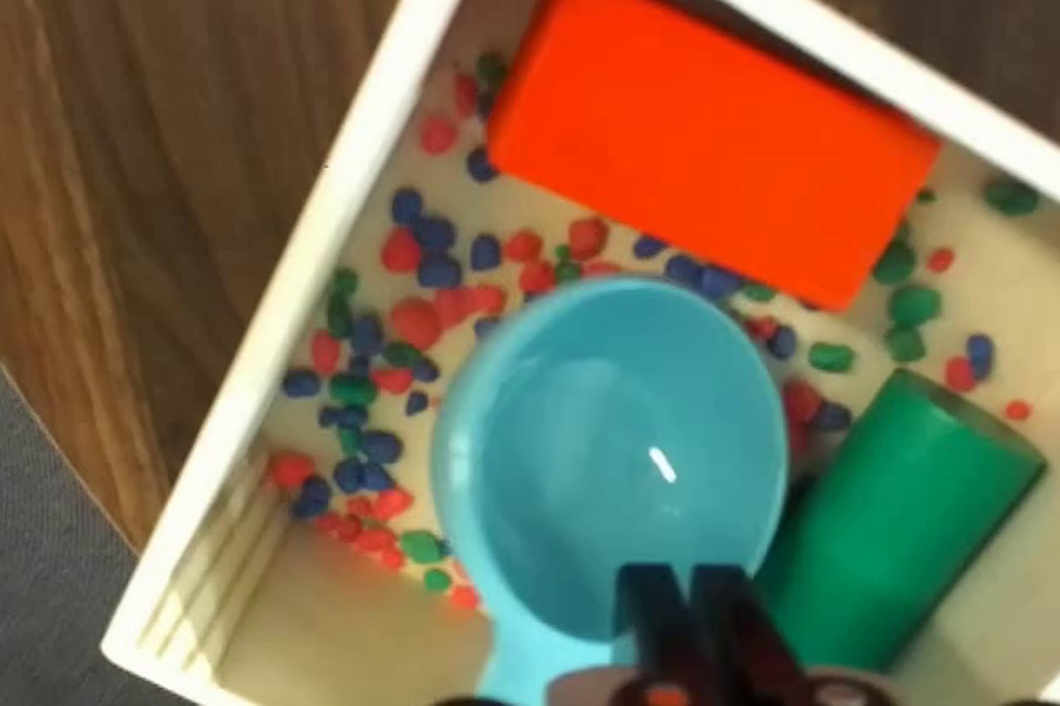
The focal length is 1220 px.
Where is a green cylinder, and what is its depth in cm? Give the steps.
Location: (907, 517)
Opposite edges: (817, 477), (954, 583)
Size in the image = √((954 − 817)² + (583 − 477)²) = 173 px
Actual size ≈ 3.0 cm
Distance = focal length × actual size ÷ size in the image = 1220 × 3.0 ÷ 173 = 21.2 cm
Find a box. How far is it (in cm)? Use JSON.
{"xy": [1005, 140], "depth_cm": 14.6}
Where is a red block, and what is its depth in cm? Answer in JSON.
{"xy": [714, 134], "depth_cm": 17.5}
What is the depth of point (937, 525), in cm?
20.8
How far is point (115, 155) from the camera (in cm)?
22.1
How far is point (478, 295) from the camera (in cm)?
22.1
